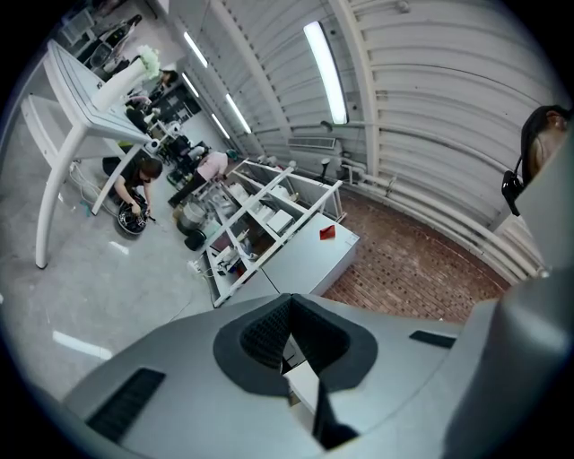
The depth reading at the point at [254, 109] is 10 ft.
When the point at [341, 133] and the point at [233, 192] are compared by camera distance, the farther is the point at [233, 192].
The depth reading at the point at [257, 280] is 4 ft.
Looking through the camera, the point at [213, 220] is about 7 ft away.
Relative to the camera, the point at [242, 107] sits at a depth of 10 ft.
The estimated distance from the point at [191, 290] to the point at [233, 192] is 7 ft.
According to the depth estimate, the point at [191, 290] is 4 ft from the camera.
